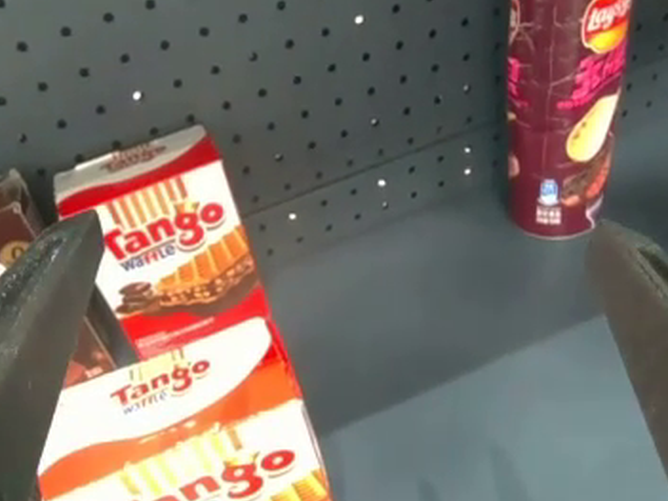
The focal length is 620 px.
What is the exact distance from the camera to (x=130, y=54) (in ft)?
1.186

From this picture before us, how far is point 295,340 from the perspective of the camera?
0.428 metres

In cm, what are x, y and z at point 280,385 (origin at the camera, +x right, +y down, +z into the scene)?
(-2.0, 4.9, 22.6)

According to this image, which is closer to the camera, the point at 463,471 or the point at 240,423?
the point at 240,423

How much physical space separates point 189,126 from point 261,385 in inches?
8.90

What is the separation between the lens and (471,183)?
51.8 cm

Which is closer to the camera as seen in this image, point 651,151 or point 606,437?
point 606,437

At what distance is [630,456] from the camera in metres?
0.337

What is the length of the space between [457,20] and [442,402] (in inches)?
9.88

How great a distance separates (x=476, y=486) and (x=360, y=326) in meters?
0.133

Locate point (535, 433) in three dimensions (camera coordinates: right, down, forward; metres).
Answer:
(0.111, 0.102, 0.354)

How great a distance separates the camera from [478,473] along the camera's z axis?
0.340 m

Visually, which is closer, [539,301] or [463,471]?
[463,471]

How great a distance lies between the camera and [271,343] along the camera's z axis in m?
0.240

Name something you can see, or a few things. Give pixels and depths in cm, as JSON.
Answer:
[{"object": "red-and-white box", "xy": [193, 467], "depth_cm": 22.3}]

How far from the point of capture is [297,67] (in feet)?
1.337

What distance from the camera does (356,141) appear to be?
0.455 meters

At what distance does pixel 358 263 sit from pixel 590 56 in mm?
203
